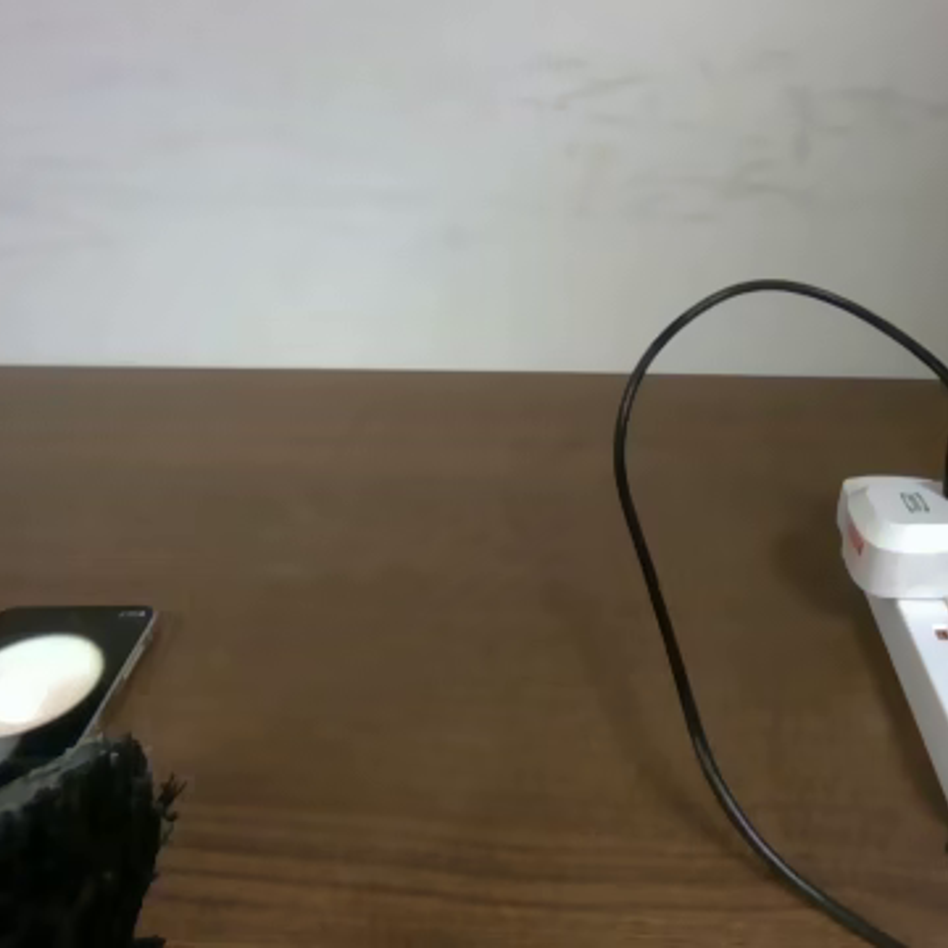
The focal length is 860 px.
- Sideways distance, fingertips to the phone? Report lengths in cm. Answer in JSON. Positive means right.
- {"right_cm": -21.4}
- How far is the phone from where the picture was taken? Report lengths in cm. Answer in JSON.
- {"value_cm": 33.2}
